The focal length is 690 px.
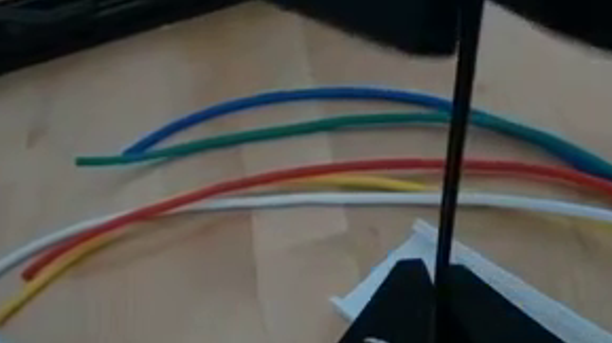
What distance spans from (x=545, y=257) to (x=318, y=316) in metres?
0.092

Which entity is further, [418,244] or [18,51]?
[18,51]

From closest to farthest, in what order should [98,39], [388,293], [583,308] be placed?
[388,293] < [583,308] < [98,39]

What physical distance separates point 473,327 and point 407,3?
1.51 inches

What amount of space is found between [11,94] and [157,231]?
194mm

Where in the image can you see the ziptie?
(458, 117)

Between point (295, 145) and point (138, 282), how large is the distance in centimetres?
10.0

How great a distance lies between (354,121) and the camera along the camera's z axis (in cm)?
34.1

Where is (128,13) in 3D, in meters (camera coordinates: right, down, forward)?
(-0.117, -0.105, 0.466)

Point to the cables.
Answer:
[397, 185]

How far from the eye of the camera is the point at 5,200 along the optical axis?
38.1 centimetres

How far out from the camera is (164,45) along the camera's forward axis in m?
0.453

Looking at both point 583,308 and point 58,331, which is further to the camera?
point 58,331

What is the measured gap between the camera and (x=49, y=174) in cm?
38.7

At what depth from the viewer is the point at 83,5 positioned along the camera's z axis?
0.478 meters

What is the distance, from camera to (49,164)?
394mm

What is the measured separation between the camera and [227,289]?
29.5cm

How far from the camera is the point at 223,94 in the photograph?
0.396 m

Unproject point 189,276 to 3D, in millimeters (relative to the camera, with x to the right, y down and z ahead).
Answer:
(-50, 46, 306)
